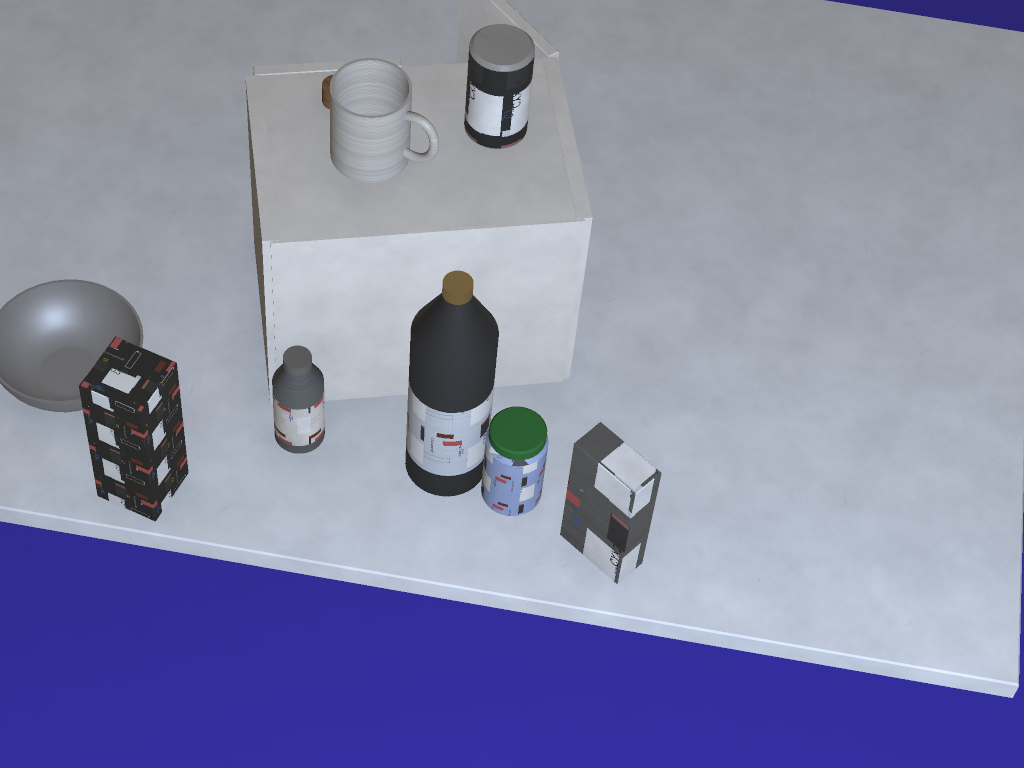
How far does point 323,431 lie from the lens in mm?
2310

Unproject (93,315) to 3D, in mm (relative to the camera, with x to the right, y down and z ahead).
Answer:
(-464, -76, 2371)

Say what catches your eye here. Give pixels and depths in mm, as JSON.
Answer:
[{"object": "bowl", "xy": [60, 339], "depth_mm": 2371}]

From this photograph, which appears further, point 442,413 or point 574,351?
point 574,351

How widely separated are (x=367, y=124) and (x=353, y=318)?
231 mm

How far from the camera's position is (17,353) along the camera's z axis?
7.688 feet

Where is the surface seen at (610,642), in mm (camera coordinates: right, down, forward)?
(137, 361, 2982)

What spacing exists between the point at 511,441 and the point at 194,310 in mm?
446

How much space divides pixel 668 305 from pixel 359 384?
38.0cm

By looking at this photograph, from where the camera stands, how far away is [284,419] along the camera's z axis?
89.08 inches

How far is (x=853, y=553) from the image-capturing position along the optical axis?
89.70 inches

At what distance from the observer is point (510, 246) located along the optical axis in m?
2.18

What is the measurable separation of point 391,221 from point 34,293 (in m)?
0.45

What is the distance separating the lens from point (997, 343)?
2.46 meters

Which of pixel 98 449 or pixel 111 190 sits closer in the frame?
pixel 98 449

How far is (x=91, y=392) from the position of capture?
209.9cm

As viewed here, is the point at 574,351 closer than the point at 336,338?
No

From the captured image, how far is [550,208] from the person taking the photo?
7.126 feet
